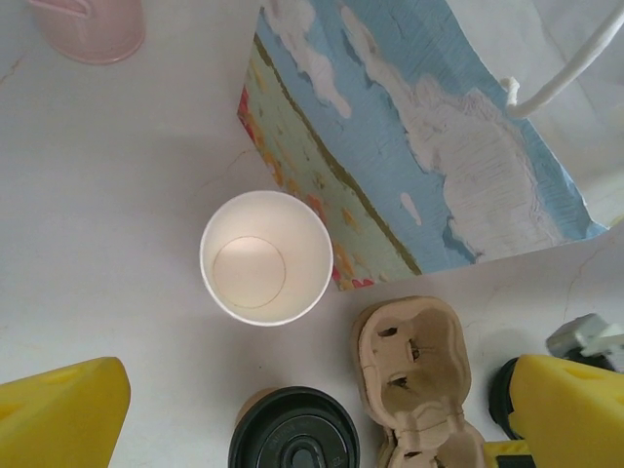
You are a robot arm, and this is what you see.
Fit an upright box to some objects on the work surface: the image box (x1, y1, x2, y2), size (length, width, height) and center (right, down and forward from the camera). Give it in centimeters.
white paper cup: [200, 191, 333, 326]; [8.8, 8.4, 11.3]; [-4.5, 2.6, 30.6] cm

